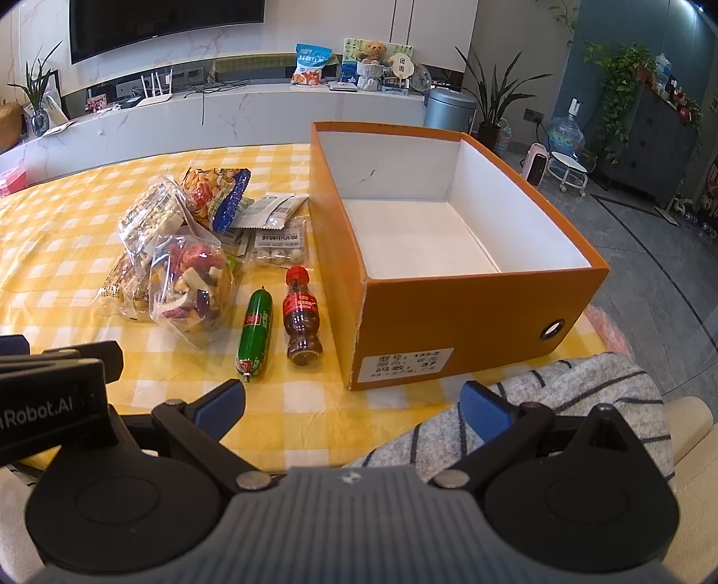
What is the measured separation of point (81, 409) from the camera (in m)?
0.06

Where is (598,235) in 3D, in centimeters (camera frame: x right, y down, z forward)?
(124.2, -34.4, 135.3)

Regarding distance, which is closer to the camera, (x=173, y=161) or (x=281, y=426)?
(x=281, y=426)

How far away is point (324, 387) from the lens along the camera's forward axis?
0.825ft

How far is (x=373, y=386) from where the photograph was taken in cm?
24.9

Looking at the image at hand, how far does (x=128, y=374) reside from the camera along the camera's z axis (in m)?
0.23

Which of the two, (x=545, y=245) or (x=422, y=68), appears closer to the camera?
(x=545, y=245)

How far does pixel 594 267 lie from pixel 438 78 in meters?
1.95

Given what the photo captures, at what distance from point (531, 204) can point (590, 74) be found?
243.7cm

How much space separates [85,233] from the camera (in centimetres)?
36.3

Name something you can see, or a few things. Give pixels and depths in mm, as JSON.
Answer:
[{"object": "empty orange box", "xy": [471, 314], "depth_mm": 208}]

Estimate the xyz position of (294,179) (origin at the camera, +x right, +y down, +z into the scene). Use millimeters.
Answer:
(-90, -189, 485)

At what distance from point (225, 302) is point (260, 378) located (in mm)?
65

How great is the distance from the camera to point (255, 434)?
0.720ft

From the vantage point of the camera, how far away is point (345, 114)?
1.54 meters

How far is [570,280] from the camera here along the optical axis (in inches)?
8.12

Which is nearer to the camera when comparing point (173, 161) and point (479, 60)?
point (173, 161)

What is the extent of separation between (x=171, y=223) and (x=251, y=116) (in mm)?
1506
